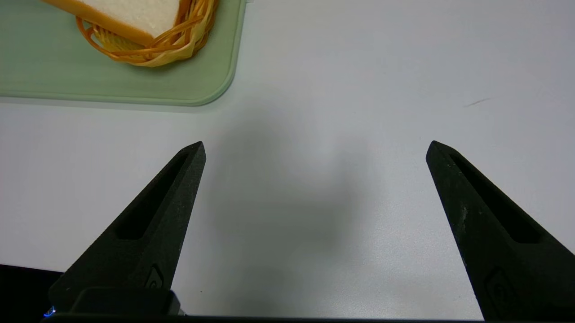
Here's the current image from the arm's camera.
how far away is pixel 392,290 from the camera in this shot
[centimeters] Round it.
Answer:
20 centimeters.
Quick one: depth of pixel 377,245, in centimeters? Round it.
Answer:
21 centimeters.
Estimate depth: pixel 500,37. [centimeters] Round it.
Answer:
23 centimeters.
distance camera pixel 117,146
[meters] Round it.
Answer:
0.25 meters.
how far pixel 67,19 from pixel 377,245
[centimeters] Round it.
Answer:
35 centimeters.
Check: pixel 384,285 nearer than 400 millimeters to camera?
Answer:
Yes.
